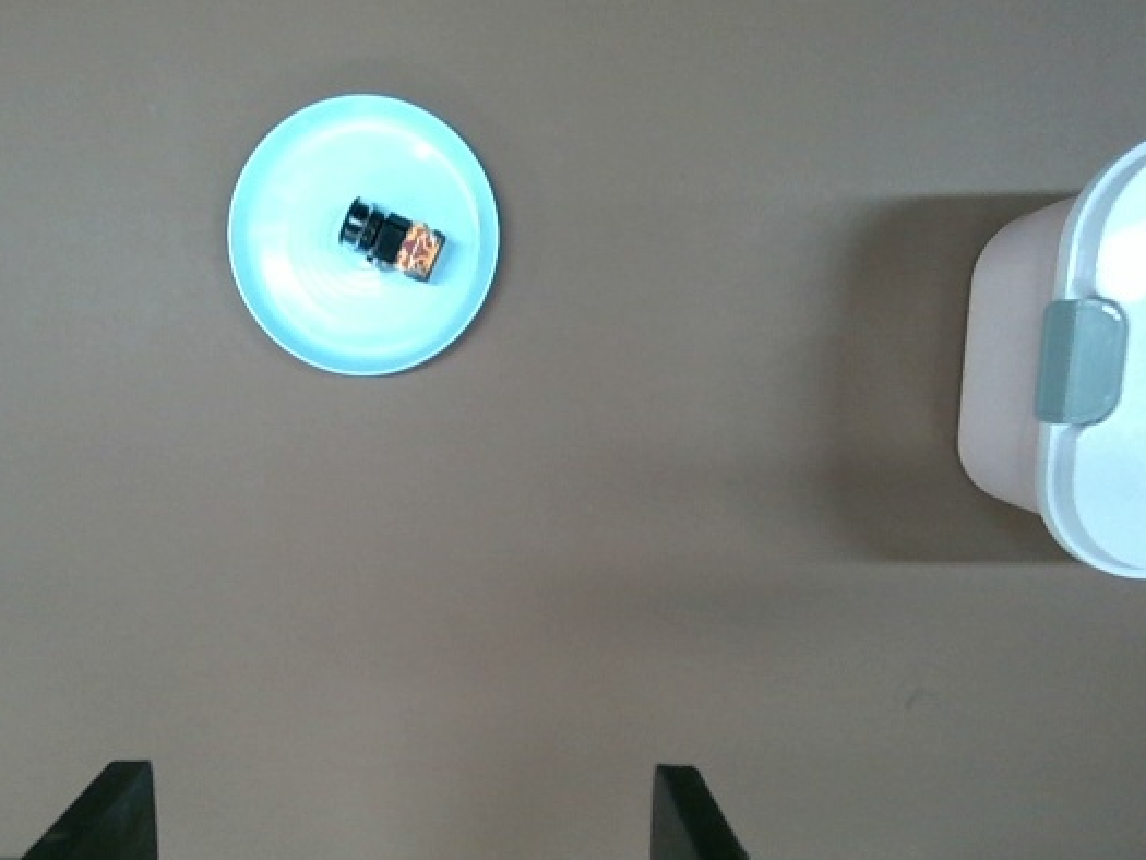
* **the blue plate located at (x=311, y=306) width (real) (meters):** 0.186
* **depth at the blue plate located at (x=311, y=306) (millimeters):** 596
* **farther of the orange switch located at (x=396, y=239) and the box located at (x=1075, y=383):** orange switch
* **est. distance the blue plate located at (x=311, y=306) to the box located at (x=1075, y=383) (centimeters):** 46.1
